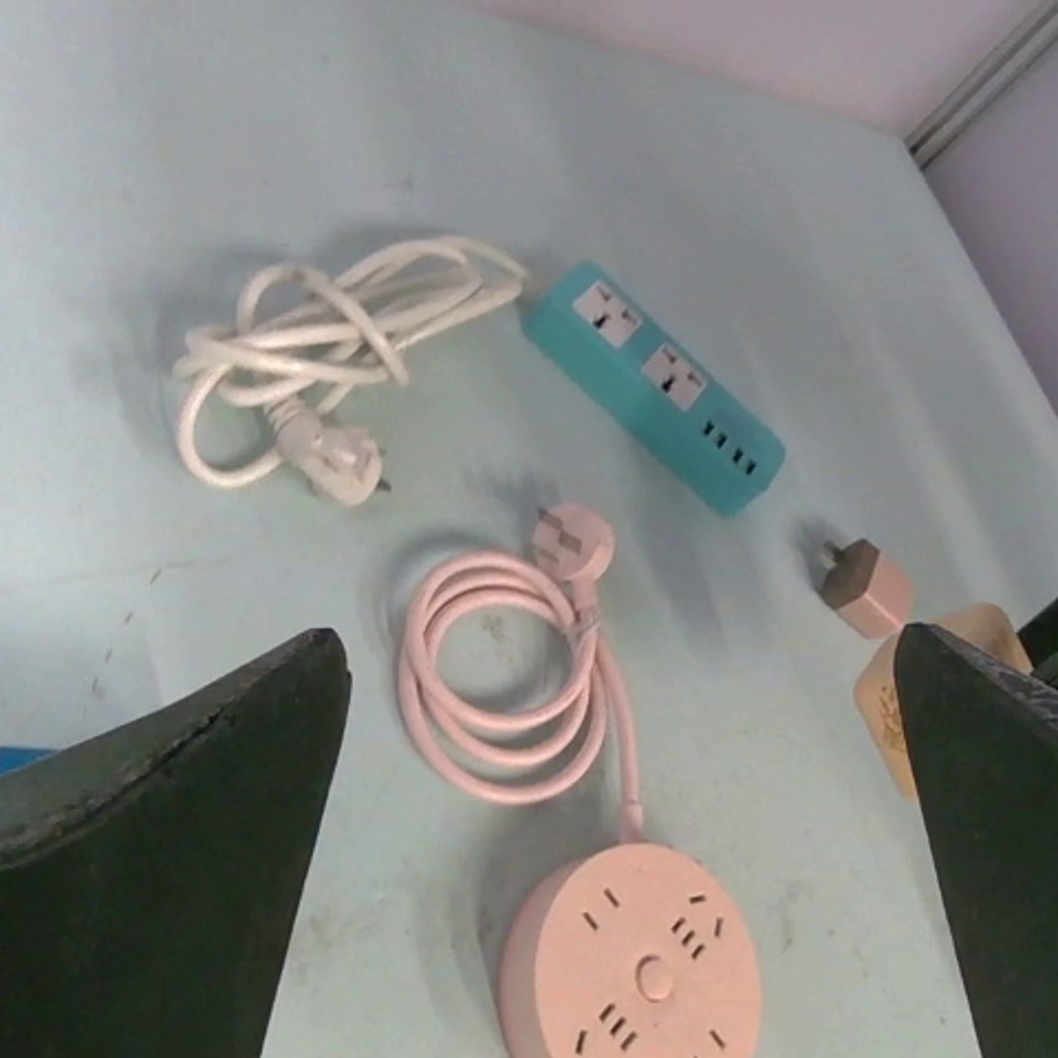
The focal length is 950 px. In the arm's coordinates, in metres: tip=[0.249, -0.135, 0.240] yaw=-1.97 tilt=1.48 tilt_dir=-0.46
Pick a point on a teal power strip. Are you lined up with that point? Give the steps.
Teal power strip: pixel (589, 325)
Going straight down, the gripper lands at: (263, 911)
Error right in the picture ~ 0.101 m
Error up in the picture ~ 0.299 m
Picture right, in the arm's axes = (cos(yaw), sin(yaw)) = (cos(-1.97), sin(-1.97)) = (-0.389, -0.921)
Picture up, in the arm's axes = (-sin(yaw), cos(yaw)) = (0.921, -0.389)
Move = error right * picture right + error up * picture up = 0.101 * (-0.389, -0.921) + 0.299 * (0.921, -0.389) = (0.236, -0.209) m
Target = tip + move = (0.249, -0.135) + (0.236, -0.209) = (0.485, -0.344) m
Length of the move = sqrt(0.236**2 + (-0.209)**2) = 0.315 m
Lined up (within 0.02 m)? 0.315 >= 0.02, so no
